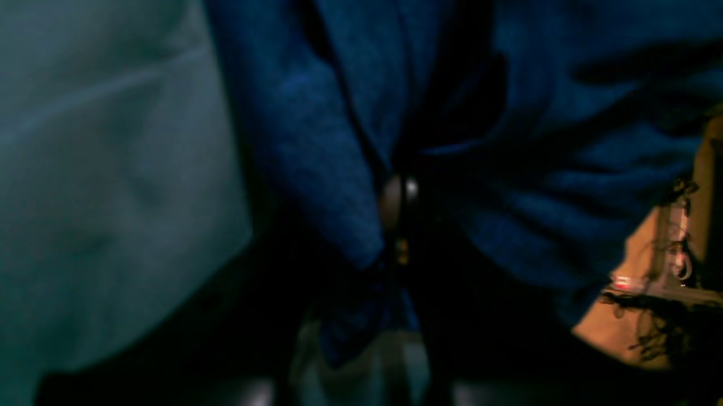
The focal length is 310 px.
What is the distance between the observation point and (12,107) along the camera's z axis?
0.085m

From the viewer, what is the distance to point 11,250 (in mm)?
86

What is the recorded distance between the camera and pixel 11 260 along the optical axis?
8.6cm

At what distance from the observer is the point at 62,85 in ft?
0.295

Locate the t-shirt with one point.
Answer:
(316, 141)
